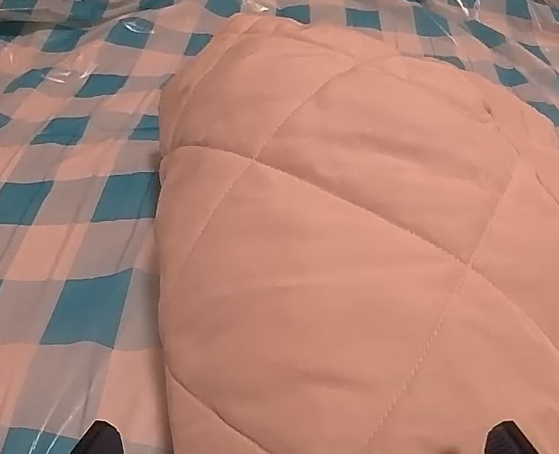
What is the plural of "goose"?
The plural of "goose" is "geese".
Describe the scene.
A peach-pink quilted fabric item with diamond-pattern stitching lies in a soft bundle. Beneath it is a shiny, wrinkled plastic-looking sheet with teal, grey and pinkish checks. Two dark gripper tips show at the bottom edge.
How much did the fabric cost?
Can't tell from the photo.
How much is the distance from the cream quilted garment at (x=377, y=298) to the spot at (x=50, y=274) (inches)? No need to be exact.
10
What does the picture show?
It shows a peach-pink quilted fabric item resting on a checked, shiny sheet.
